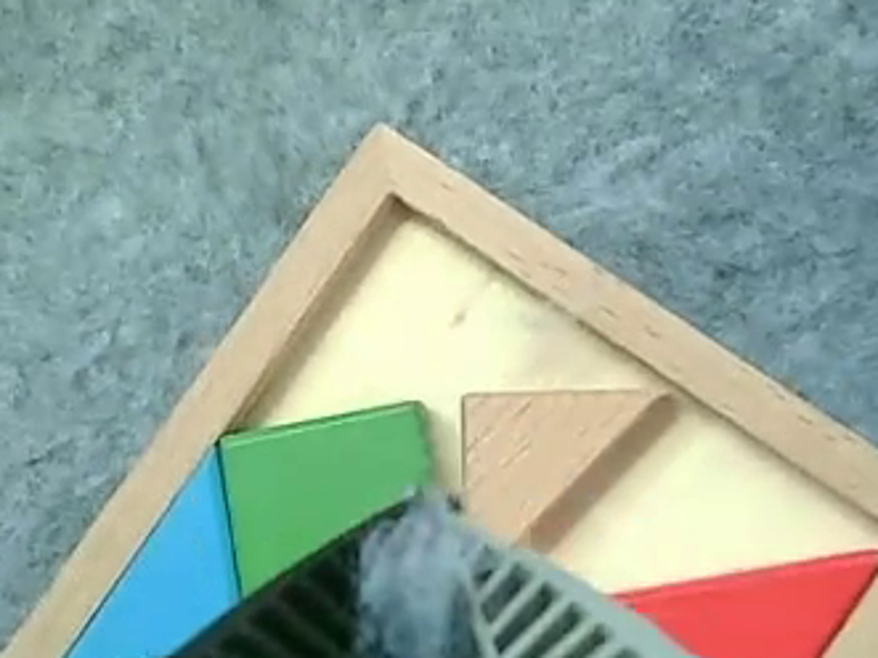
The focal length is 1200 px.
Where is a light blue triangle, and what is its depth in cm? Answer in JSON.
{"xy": [165, 592], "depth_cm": 20.3}
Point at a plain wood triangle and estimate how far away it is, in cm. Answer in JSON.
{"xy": [542, 452], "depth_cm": 20.1}
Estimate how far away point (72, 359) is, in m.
0.218
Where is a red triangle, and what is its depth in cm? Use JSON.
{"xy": [754, 622], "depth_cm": 18.9}
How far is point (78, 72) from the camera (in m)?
0.224
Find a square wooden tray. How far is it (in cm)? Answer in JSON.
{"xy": [701, 351], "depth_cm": 19.9}
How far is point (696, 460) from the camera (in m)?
0.199
